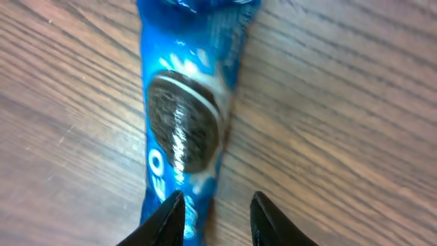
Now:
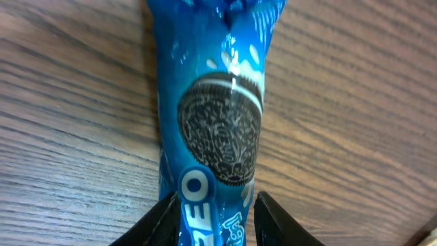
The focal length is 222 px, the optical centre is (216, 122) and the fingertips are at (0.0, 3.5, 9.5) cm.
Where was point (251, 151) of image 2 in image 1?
[198, 146]
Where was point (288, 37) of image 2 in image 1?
[291, 37]
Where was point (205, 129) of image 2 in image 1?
[158, 117]
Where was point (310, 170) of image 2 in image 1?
[304, 183]
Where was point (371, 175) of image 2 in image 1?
[391, 213]
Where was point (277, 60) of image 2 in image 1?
[274, 60]
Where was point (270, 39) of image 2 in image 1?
[229, 43]
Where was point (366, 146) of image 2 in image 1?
[389, 178]
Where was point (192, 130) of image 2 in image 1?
[152, 115]
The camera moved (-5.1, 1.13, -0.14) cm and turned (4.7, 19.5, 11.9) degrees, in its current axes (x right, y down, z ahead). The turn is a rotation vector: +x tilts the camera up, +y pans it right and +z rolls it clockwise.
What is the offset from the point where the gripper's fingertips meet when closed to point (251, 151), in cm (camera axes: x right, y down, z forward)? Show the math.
Same point in image 1: (198, 146)
Lens distortion: small
Without the rotation = (198, 146) rotated by (-4.7, -19.5, -11.9) degrees = (124, 180)
Disparity in x = 124 - 251 = -127 px
Pixels from centre = 124 - 216 = -92 px
Depth = (focal length · move right - pixels from centre · move ahead) / disparity = (222 · (-5.1) - (-92) · (-0.14)) / (-127) = (-1132.2 - 12.88) / (-127) = -1145.08 / (-127) = 9.0 cm
Right of the camera = (x - centre x) · depth / focal length = (251 - 216) · 9.0 / 222 = 1.4 cm
Down from the camera = (y - centre y) · depth / focal length = (151 - 122) · 9.0 / 222 = 1.2 cm
Offset = (right, down, depth) - fingertips = (1.4, 1.2, 9.0) - (0.0, 3.5, 9.5) = (1.4, -2.3, -0.5) cm
Between the fingers? no
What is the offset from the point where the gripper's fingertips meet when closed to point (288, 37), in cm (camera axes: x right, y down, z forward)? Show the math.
Same point in image 1: (291, 37)
Lens distortion: small
Without the rotation = (291, 37) rotated by (-4.7, -19.5, -11.9) degrees = (197, 55)
Disparity in x = 197 - 288 = -91 px
Pixels from centre = 197 - 216 = -19 px
Depth = (focal length · move right - pixels from centre · move ahead) / disparity = (222 · (-5.1) - (-19) · (-0.14)) / (-91) = (-1132.2 - 2.66) / (-91) = -1134.86 / (-91) = 12.5 cm
Right of the camera = (x - centre x) · depth / focal length = (288 - 216) · 12.5 / 222 = 4.1 cm
Down from the camera = (y - centre y) · depth / focal length = (37 - 122) · 12.5 / 222 = -4.8 cm
Offset = (right, down, depth) - fingertips = (4.1, -4.8, 12.5) - (0.0, 3.5, 9.5) = (4.1, -8.3, 3.0) cm
Between the fingers? no
